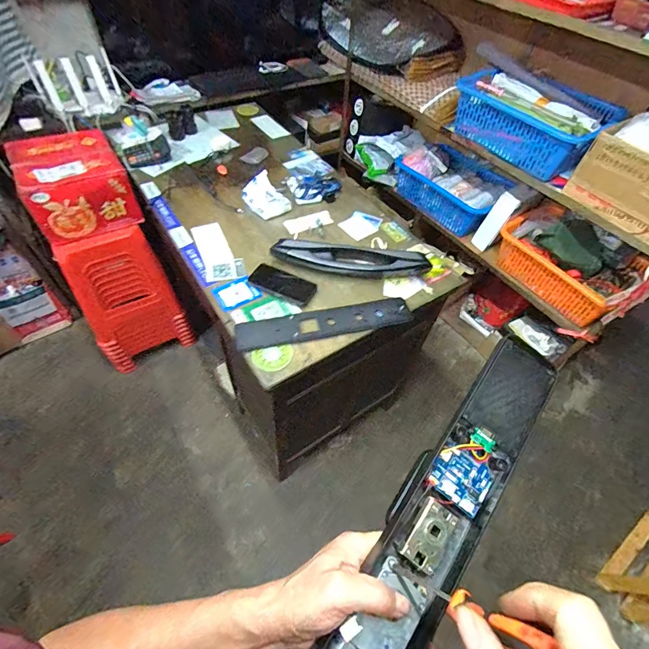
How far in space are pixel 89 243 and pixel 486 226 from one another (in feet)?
5.21

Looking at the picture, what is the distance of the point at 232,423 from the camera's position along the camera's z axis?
1525 millimetres

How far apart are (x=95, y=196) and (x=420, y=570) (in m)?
1.43

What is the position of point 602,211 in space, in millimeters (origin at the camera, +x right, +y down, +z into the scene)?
(894, -365, 1157)

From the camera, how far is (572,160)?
1.22 meters

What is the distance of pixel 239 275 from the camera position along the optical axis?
36.92 inches

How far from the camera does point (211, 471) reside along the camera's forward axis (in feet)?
4.68

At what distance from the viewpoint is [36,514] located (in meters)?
1.40

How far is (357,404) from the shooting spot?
1.36 m

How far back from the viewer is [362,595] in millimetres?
278

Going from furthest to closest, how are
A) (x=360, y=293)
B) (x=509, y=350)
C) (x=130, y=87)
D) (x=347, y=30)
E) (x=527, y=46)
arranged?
(x=347, y=30) → (x=130, y=87) → (x=527, y=46) → (x=360, y=293) → (x=509, y=350)

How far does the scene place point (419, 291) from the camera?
93.2cm

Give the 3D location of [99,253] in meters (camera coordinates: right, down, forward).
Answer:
(-0.833, -0.263, 1.334)

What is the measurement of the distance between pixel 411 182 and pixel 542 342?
3.172ft

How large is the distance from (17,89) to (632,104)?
102.89 inches

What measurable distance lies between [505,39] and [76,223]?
1.87m

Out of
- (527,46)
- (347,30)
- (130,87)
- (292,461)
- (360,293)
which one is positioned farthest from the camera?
(347,30)

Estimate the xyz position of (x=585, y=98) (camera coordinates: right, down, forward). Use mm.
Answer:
(977, -848, 1350)

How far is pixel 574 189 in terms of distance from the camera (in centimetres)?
119.9

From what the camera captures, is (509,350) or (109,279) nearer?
(509,350)

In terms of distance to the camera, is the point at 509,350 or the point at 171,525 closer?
the point at 509,350

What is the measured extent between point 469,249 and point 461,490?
1.55 meters

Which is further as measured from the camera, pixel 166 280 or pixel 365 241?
pixel 166 280
